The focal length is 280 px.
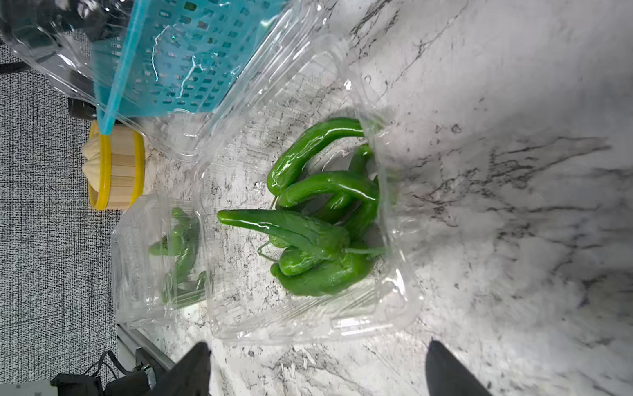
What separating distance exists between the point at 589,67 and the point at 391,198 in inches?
3.86

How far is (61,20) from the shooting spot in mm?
185

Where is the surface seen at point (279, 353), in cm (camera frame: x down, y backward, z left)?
(12.8, -24.1, 3.3)

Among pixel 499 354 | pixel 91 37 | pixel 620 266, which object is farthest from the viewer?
pixel 91 37

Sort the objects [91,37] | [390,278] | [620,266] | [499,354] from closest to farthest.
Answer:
[620,266] → [499,354] → [390,278] → [91,37]

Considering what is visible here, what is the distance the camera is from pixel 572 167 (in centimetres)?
11.2

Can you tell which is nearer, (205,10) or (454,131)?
(454,131)

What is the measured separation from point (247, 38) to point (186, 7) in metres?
0.061

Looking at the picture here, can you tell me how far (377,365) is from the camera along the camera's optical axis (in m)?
0.172

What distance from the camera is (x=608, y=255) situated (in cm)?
10.5

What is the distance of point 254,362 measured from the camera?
268 mm

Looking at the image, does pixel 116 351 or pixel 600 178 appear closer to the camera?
pixel 600 178

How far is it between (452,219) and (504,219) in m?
0.023

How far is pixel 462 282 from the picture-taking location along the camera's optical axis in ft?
0.457

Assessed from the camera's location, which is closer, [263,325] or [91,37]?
[91,37]

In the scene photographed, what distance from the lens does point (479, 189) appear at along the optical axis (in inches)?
5.31

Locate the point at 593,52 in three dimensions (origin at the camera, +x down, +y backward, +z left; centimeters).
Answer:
(-5.3, -10.9, -10.9)

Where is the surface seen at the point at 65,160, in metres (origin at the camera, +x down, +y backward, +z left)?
(-0.082, -0.649, 0.591)

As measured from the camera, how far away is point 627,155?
102 millimetres

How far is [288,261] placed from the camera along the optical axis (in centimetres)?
18.1

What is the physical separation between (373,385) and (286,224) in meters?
0.112

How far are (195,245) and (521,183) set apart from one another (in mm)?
338

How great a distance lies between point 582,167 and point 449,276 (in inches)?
2.77
